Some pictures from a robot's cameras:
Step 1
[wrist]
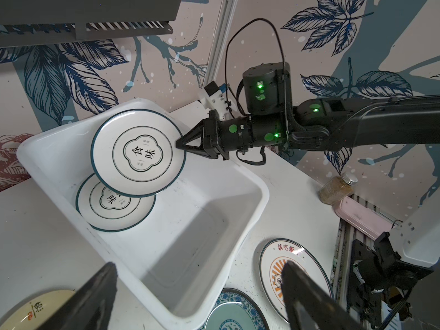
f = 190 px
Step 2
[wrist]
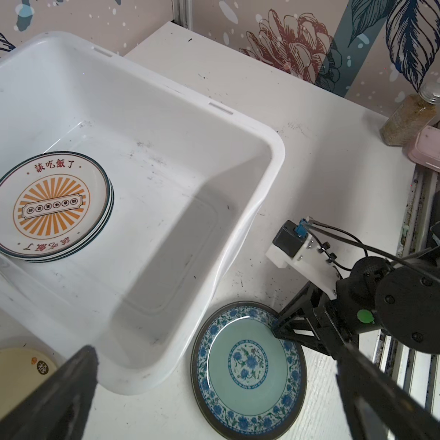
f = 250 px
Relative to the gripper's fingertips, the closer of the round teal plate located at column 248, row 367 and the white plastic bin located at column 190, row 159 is the round teal plate.
